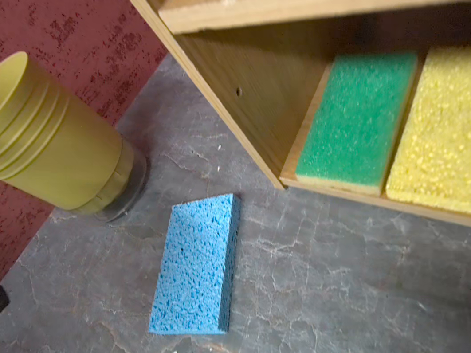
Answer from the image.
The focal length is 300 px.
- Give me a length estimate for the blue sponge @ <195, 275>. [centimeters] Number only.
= 12.0
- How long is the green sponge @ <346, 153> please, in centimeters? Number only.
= 11.5
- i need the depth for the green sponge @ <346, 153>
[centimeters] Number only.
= 22.8
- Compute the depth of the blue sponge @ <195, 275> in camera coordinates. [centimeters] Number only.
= 27.3
